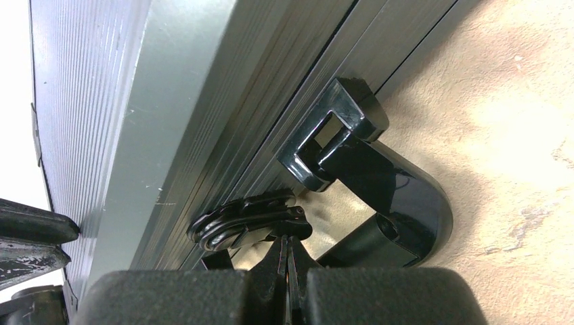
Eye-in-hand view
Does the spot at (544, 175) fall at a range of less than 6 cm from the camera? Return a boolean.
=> false
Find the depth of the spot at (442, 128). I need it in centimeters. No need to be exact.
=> approximately 11 cm
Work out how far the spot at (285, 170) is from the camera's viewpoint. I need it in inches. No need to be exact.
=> approximately 5 in
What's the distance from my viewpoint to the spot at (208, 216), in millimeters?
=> approximately 114 mm
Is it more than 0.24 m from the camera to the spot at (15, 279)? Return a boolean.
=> false
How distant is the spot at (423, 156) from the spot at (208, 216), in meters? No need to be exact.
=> approximately 0.09 m
